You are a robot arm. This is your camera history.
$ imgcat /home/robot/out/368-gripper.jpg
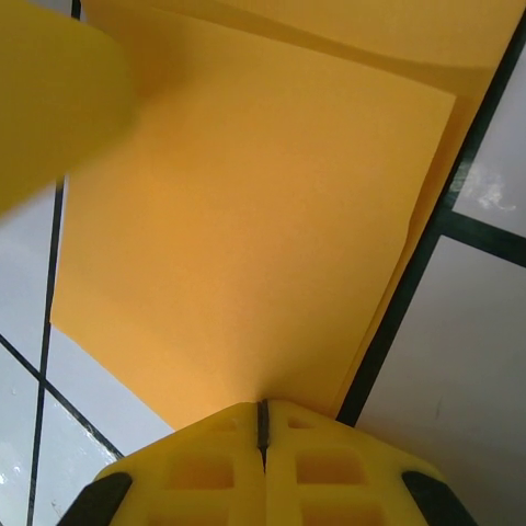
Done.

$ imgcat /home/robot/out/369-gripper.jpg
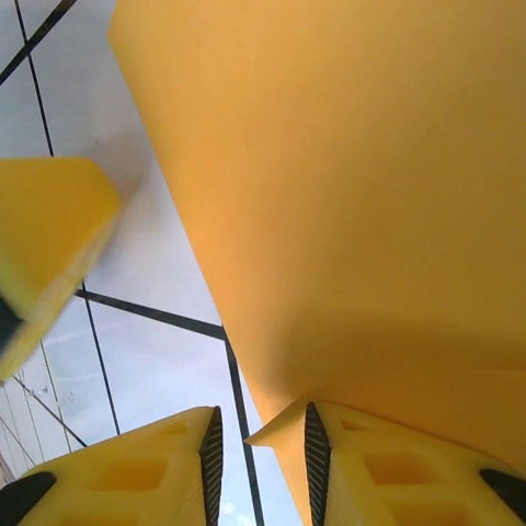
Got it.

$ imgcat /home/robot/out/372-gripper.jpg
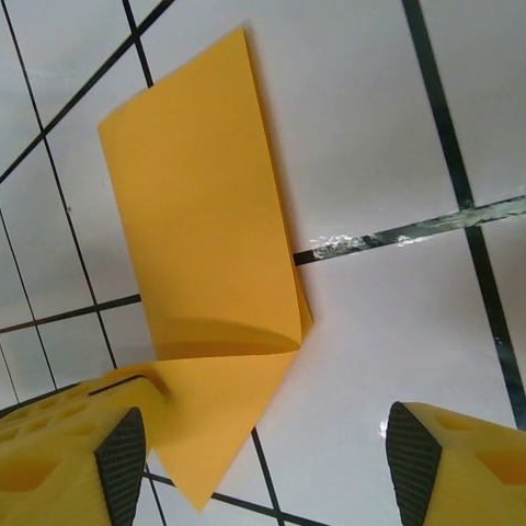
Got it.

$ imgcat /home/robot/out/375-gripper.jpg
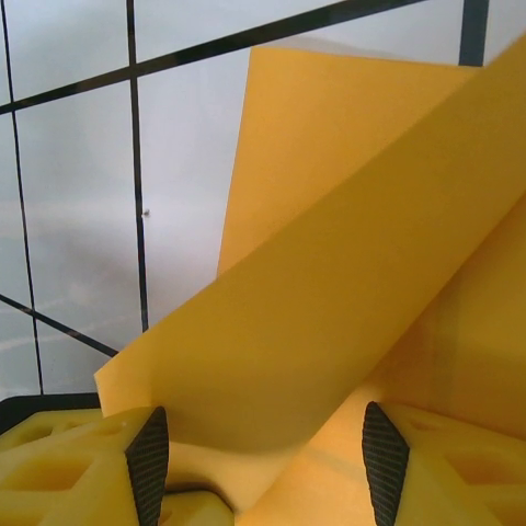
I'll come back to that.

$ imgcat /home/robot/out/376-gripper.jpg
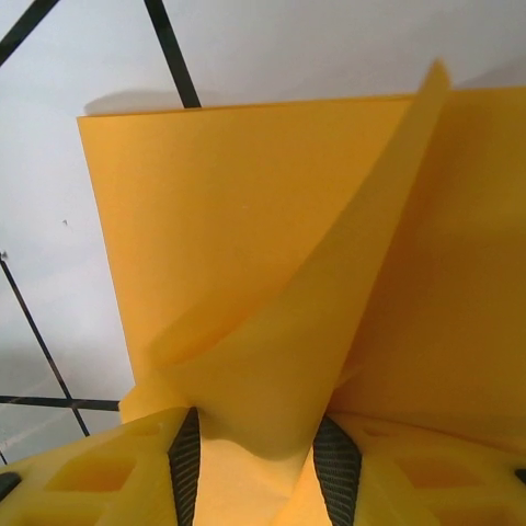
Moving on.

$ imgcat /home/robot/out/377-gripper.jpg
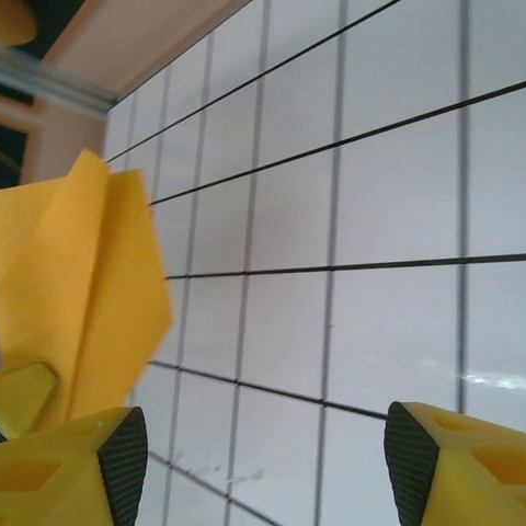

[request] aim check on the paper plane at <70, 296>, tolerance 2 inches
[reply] No
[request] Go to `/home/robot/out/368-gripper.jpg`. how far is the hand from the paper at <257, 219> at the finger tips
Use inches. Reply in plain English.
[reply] Measured from the fingertips, the paper at <257, 219> is 1.8 inches away.
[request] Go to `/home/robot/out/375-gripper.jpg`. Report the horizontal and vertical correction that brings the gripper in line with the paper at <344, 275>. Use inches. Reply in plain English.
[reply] In the wrist camera view, aligning the jaws with the paper at <344, 275> takes a move of 0.5 inches right and 1.5 inches up.
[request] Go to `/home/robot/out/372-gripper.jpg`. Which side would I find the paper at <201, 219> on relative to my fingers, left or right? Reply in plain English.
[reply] In the photo, the paper at <201, 219> is found to the left of the gripper.
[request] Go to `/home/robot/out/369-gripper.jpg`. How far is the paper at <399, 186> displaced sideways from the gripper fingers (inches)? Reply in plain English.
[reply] The TCP must translate sideways to align with the paper at <399, 186>, by 0.8 inches right.
